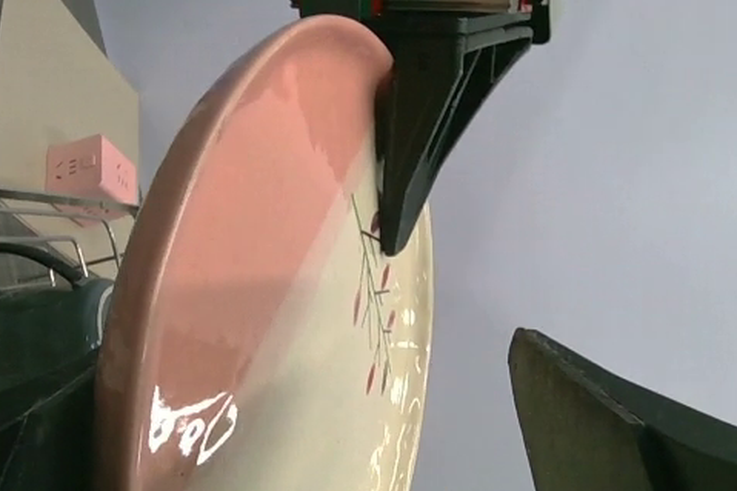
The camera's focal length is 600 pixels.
**Question:** Say how far the tool tip is from the plate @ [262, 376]. Answer in centimeters. Round it. Leave out the unit.
**Answer:** 2

